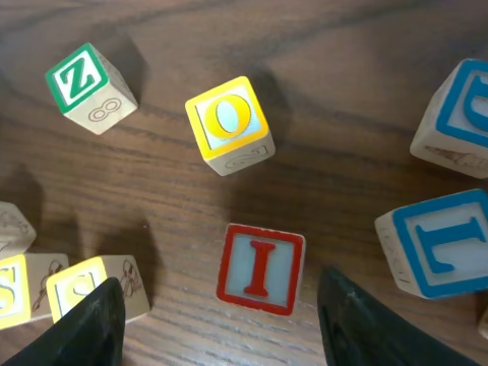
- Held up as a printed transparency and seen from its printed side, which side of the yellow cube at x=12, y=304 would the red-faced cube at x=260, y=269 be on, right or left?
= right
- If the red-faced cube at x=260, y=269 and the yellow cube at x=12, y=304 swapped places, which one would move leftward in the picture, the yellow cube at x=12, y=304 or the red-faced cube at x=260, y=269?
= the red-faced cube
